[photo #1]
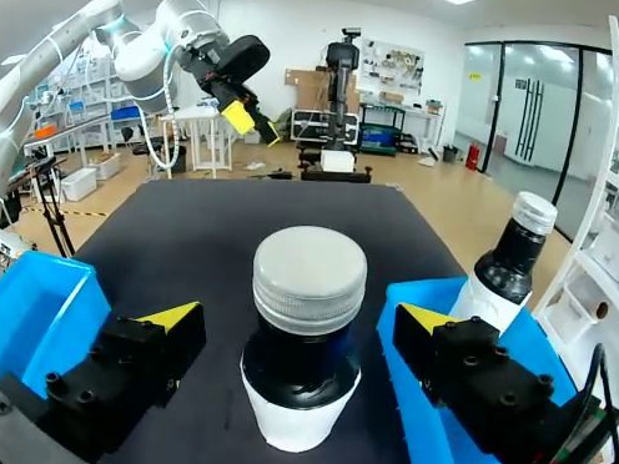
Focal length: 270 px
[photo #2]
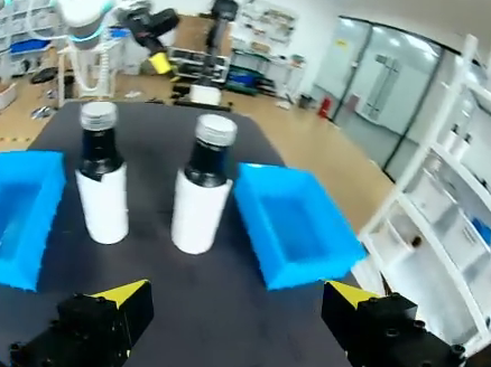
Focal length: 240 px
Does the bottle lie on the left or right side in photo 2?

Left.

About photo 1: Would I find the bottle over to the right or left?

Right.

